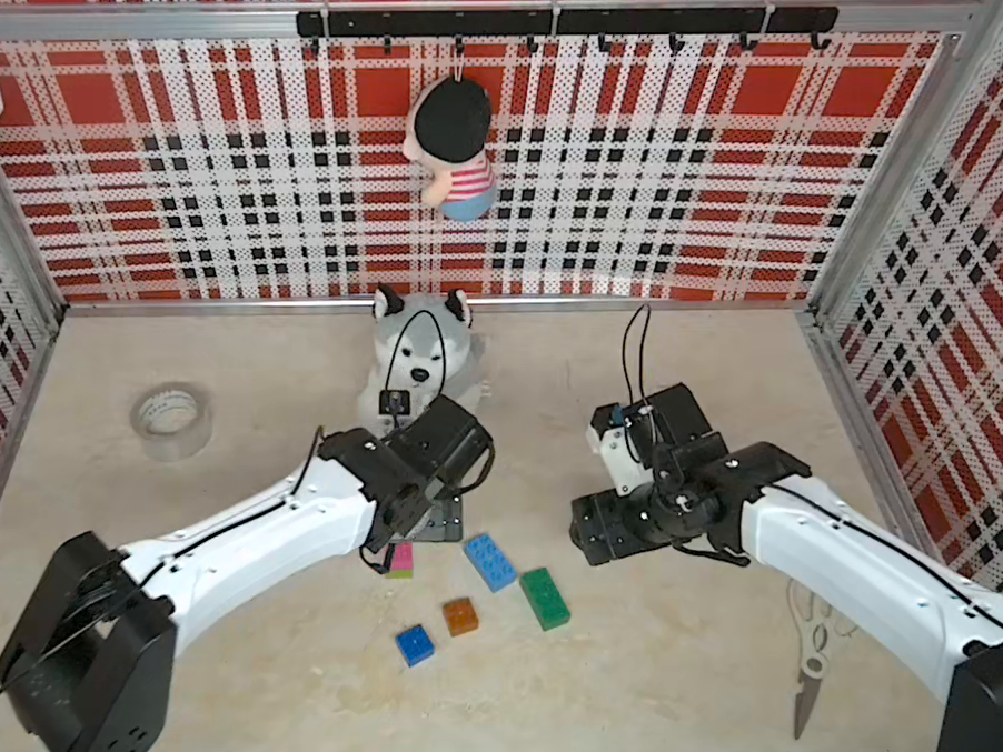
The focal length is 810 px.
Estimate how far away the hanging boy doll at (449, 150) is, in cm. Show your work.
True size ~ 16.9 cm
Edges: (449, 78), (449, 221)
Apparent size = 221 - 78 = 143 px
Depth = focal length * true size / apparent size = 810 * 16.9 / 143 = 95.7 cm
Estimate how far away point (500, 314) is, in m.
1.307
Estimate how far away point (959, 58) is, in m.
0.939
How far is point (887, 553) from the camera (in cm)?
52.3
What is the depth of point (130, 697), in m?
0.452
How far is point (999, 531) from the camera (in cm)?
92.0
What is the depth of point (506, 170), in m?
1.120
